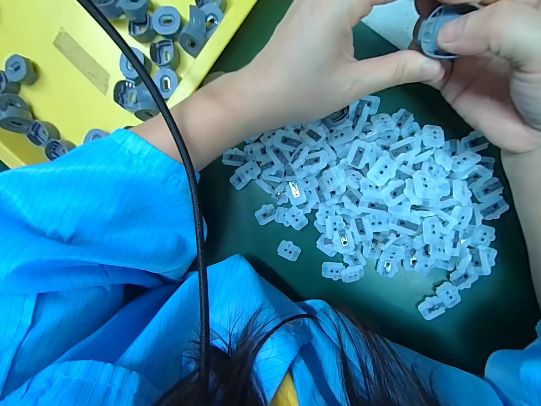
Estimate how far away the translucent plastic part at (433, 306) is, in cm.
23.2
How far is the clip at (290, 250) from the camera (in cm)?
24.8
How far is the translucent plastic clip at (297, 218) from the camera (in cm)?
24.0
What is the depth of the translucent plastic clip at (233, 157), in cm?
24.9
